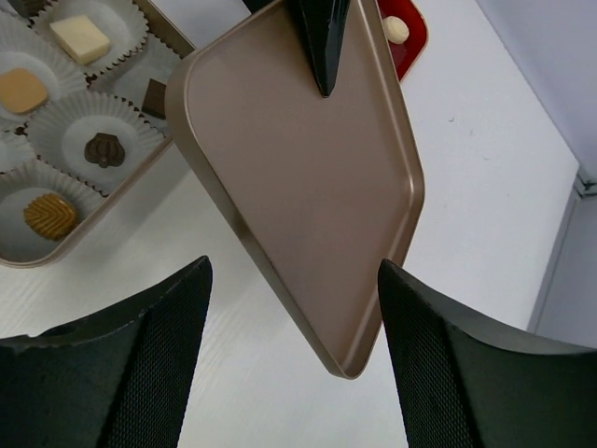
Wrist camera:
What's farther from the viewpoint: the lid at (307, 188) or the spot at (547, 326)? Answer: The spot at (547, 326) is more distant.
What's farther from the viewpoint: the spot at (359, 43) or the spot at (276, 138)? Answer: The spot at (359, 43) is more distant.
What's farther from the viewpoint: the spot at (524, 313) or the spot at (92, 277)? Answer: The spot at (524, 313) is more distant.
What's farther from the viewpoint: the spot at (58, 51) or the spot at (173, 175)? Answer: The spot at (173, 175) is more distant.
